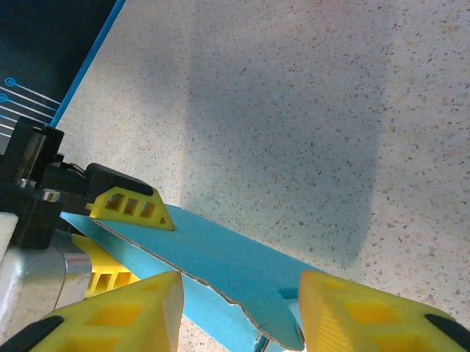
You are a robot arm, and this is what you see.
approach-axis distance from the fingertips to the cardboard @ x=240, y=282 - 24 millimetres
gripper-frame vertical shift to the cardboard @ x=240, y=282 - down: 24 millimetres
